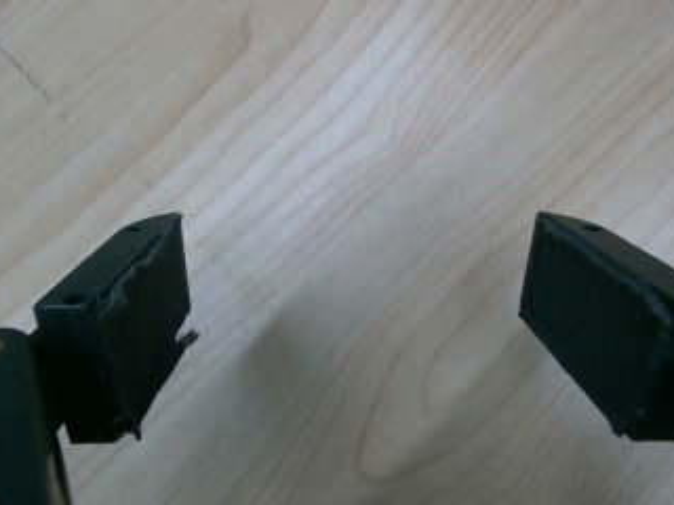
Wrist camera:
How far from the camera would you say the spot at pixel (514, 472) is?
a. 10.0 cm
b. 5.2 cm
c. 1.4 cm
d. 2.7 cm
a. 10.0 cm
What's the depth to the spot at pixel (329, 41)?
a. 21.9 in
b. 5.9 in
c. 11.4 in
b. 5.9 in
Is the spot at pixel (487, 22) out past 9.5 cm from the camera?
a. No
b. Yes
b. Yes
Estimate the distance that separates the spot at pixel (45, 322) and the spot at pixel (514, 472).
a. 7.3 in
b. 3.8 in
b. 3.8 in
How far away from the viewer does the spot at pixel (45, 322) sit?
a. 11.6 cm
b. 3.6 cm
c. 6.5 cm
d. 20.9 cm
c. 6.5 cm
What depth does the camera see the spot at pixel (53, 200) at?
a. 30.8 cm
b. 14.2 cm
b. 14.2 cm
